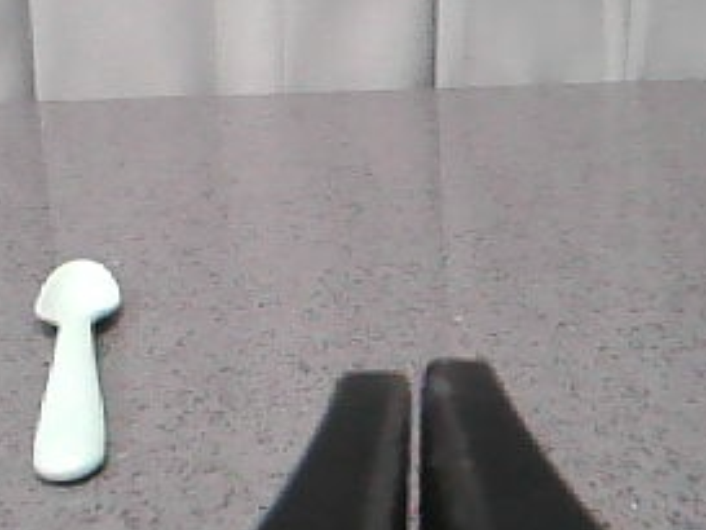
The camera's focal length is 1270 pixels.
**How far from the camera would you say the spot at pixel (652, 420) is?**
42.8 cm

**Please tell me whether the spot at pixel (99, 270) or the spot at pixel (314, 47) is farther from the camera.**
The spot at pixel (314, 47)

**How far is the spot at pixel (534, 53) from where the picture was taken?**
87.3 cm

**What is the depth value of the spot at pixel (510, 365)?**
47.0 cm

**Estimate the camera's range to the spot at pixel (169, 259).**
58.4 cm

**What's the depth to the spot at pixel (159, 308)?**
52.8 cm

